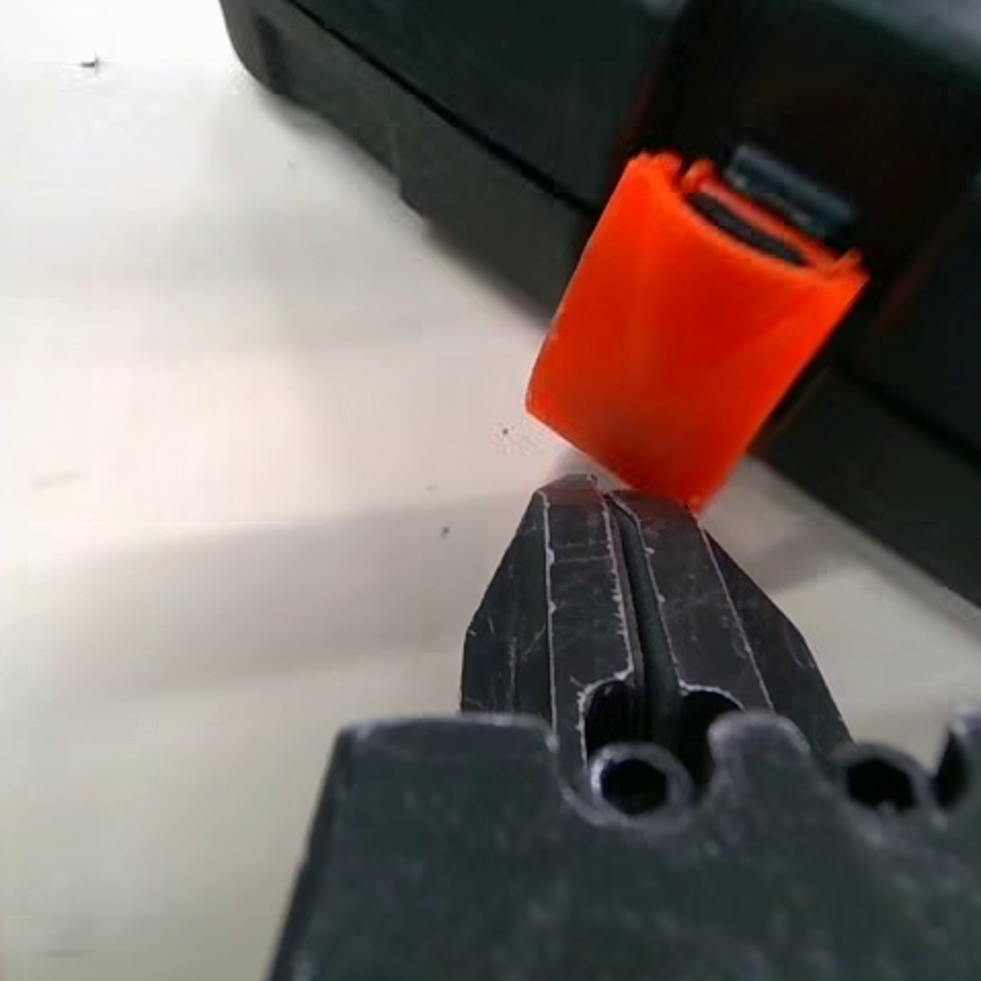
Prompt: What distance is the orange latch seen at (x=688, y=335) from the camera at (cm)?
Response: Depth: 8.3 cm.

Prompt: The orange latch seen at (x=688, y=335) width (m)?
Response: Something like 0.026 m.

